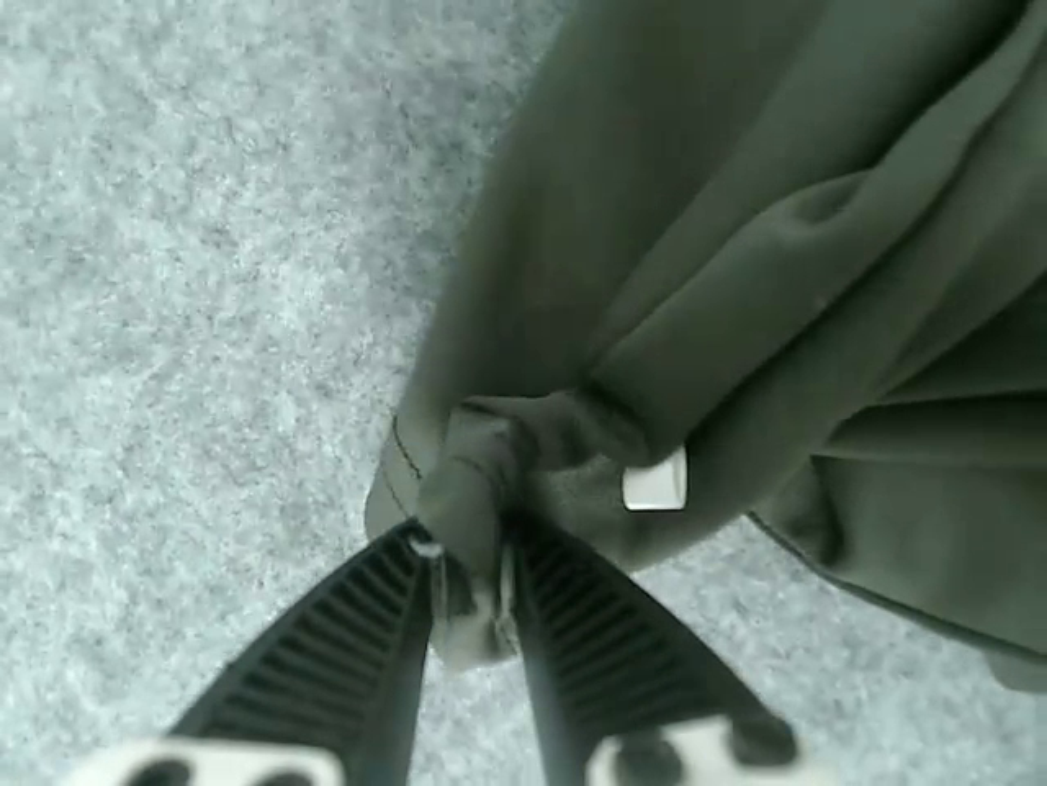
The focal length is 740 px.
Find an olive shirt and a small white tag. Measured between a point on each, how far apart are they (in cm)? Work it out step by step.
Olive shirt: at (720, 295), depth ≈ 12.8 cm
Small white tag: at (656, 483), depth ≈ 13.6 cm
Difference across the image ≈ 3.5 cm
Depth difference = 13.6 - 12.8 = 0.8 cm
Total distance = √(difference across the image² + depth difference²) = √(3.5² + 0.8²) = 3.6 cm
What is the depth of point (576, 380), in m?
0.14
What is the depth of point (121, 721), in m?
0.19
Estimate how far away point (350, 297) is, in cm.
15.5
